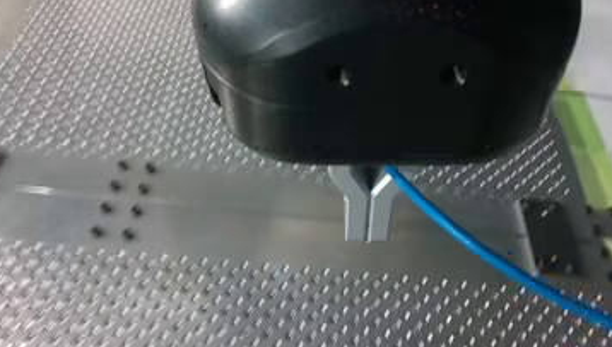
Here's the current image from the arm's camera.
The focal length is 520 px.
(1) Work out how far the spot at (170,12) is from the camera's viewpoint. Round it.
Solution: about 78 cm
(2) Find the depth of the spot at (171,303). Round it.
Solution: about 48 cm
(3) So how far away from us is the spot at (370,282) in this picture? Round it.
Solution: about 51 cm
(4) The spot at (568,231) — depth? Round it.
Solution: about 56 cm
